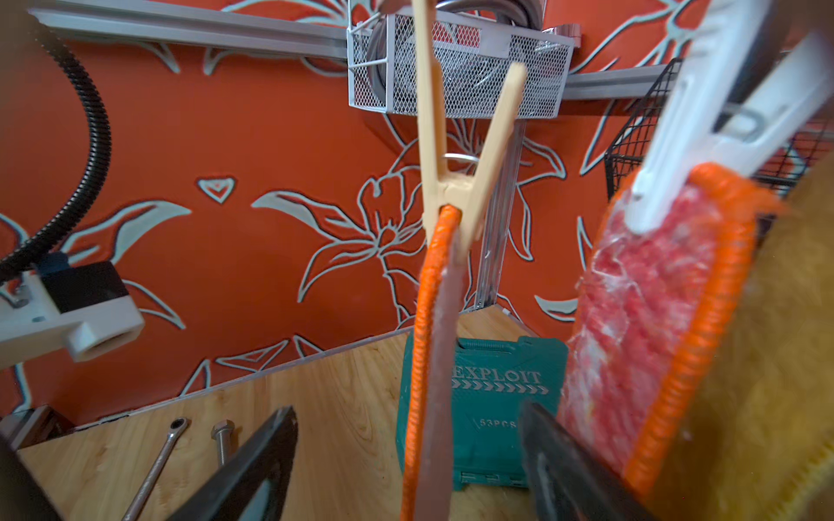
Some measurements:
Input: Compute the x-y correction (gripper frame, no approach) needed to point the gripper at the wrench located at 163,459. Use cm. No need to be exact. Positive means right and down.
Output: -28, 25
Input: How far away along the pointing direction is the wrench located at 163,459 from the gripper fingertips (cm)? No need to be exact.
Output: 13
